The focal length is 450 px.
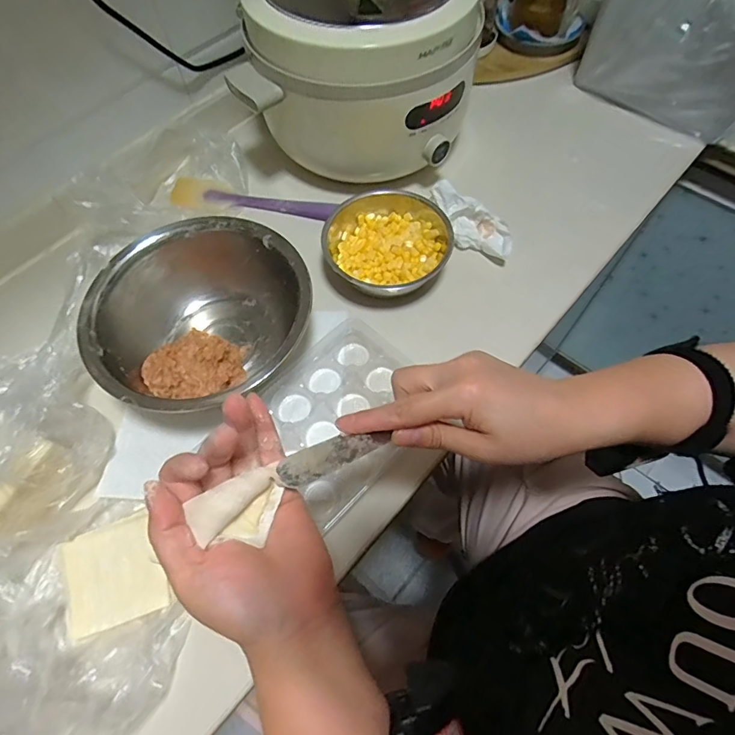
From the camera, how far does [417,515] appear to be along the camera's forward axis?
0.857m

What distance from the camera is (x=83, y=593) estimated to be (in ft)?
1.292

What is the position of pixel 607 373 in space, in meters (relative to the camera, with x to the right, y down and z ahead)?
(0.163, 0.004, 0.307)

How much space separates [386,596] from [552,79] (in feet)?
3.465

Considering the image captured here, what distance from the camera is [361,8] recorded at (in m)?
0.455

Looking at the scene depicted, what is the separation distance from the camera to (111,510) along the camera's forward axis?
0.426 metres

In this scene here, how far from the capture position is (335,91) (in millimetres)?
470

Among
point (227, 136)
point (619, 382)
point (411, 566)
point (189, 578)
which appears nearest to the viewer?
point (189, 578)

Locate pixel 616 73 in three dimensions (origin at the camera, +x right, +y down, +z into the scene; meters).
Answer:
(0.336, -0.397, 0.613)

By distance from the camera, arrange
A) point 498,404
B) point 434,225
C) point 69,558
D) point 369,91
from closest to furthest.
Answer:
point 498,404, point 69,558, point 369,91, point 434,225

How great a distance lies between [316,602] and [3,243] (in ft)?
2.009

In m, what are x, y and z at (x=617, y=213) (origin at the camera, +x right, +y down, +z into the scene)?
(0.418, -0.258, 0.760)

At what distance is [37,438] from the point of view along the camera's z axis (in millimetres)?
385

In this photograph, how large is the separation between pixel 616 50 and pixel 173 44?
1.831 ft

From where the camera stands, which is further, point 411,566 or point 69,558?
point 411,566

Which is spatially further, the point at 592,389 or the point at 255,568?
the point at 592,389

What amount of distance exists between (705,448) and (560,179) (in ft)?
1.894

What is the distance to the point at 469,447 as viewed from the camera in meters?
0.278

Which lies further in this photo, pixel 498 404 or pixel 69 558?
pixel 69 558

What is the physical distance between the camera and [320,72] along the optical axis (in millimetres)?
472

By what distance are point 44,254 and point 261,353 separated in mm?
324

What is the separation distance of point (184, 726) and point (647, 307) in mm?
981

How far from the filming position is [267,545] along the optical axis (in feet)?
0.827
